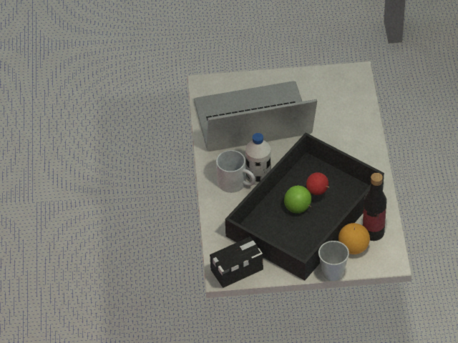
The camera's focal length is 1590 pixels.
point (216, 274) distance to camera (cm) = 421
the laptop at (255, 120) z-depth (cm) = 440
the bottle at (257, 158) range from camera (cm) = 435
the cup at (333, 259) camera range (cm) = 423
distance between the bottle at (257, 158) and the laptop at (255, 120) (cm) = 12
